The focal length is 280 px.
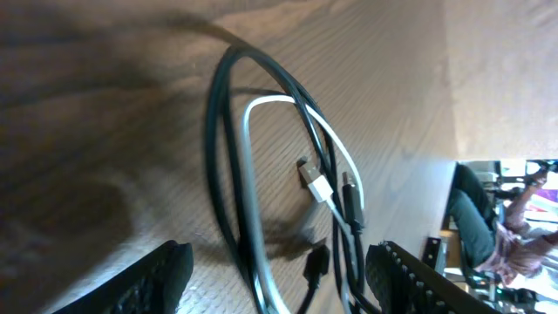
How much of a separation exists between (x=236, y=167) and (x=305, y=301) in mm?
111

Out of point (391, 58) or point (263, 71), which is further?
point (391, 58)

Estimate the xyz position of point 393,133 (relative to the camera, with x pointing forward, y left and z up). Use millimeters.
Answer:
(333, -133, 29)

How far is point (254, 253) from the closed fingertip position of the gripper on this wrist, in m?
0.06

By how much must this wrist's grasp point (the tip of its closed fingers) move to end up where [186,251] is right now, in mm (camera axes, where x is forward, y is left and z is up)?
(11, 35, -2)

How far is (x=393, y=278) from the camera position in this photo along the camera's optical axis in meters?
0.08

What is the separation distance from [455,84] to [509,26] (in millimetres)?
139

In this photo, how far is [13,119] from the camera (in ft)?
0.26

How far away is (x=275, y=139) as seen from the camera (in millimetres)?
166

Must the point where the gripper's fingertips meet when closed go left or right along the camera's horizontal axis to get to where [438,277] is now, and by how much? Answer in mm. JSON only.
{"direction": "right", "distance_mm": 40}

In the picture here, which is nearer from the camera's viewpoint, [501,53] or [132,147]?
[132,147]

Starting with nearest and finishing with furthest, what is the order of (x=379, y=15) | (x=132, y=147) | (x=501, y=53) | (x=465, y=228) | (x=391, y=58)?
(x=132, y=147) → (x=379, y=15) → (x=391, y=58) → (x=501, y=53) → (x=465, y=228)

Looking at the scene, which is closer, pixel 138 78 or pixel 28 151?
pixel 28 151

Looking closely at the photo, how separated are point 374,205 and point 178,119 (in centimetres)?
22.8

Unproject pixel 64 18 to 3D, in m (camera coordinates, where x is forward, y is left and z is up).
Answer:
(0.087, 0.067, 0.043)

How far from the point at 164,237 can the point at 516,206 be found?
71.96 inches

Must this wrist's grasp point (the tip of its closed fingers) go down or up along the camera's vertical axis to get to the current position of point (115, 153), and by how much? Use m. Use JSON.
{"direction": "up", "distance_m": 0.035}

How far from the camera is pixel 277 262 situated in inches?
6.59

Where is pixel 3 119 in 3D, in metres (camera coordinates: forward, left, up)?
(0.076, 0.075, 0.010)

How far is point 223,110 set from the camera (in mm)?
136

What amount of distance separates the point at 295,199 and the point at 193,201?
2.94 inches

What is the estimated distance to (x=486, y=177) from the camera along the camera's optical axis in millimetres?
1725

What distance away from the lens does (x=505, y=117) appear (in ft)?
2.08

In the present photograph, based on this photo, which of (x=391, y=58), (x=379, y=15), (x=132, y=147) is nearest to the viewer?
(x=132, y=147)

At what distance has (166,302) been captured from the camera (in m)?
0.08

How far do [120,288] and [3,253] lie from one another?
41 millimetres

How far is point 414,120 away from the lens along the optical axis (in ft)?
1.33
